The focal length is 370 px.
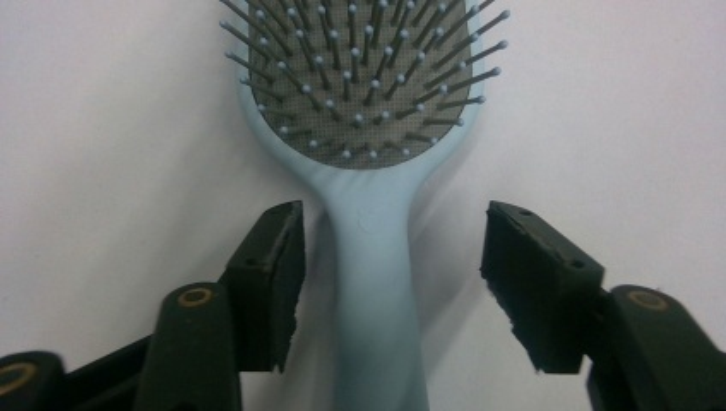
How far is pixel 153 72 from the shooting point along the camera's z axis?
122mm

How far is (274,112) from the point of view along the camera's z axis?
0.09m

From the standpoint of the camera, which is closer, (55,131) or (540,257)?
(540,257)

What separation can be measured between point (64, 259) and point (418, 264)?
0.368ft

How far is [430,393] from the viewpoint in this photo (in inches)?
4.55

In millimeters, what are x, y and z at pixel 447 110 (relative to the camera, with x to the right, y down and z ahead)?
(21, -23, 90)

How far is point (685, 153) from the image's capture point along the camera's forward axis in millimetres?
125

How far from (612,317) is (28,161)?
0.16 metres

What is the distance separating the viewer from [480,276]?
11.9cm

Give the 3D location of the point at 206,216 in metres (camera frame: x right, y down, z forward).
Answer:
(-0.050, 0.004, 0.119)

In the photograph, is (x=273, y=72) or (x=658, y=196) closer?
(x=273, y=72)

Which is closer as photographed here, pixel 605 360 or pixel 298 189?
pixel 605 360

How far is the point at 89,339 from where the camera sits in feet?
0.38

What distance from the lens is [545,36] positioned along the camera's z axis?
0.414 ft

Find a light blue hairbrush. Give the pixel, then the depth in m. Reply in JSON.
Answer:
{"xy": [368, 213], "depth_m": 0.087}

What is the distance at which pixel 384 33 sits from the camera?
3.39 inches

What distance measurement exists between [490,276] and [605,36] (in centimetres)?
9.8

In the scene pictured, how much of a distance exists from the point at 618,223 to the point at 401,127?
0.09m
